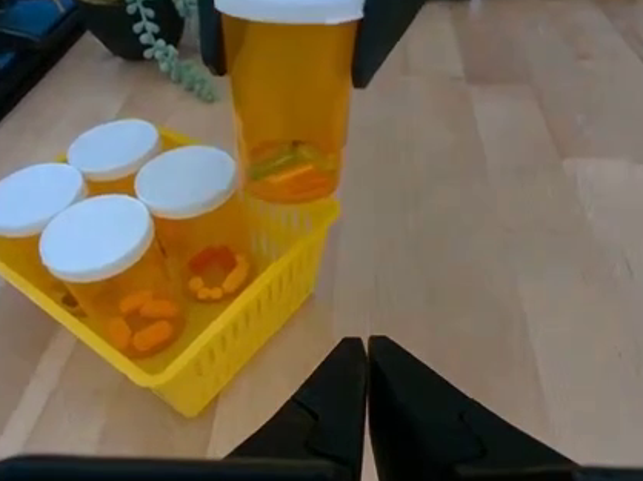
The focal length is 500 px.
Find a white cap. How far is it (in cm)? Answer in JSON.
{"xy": [42, 189], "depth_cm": 22.2}
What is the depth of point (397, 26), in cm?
14.8
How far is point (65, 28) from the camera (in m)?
0.500
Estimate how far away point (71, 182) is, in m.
0.225
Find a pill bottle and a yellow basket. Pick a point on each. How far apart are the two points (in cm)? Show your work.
Pill bottle: pixel (100, 248), depth: about 19.4 cm
Yellow basket: pixel (188, 377), depth: about 18.4 cm
Difference in the image plane: about 6.1 cm
Depth difference = 19.4 - 18.4 = 1.0 cm
Total distance = sqrt(difference in the image plane^2 + depth difference^2) = sqrt(6.1^2 + 1.0^2) = 6.2 cm
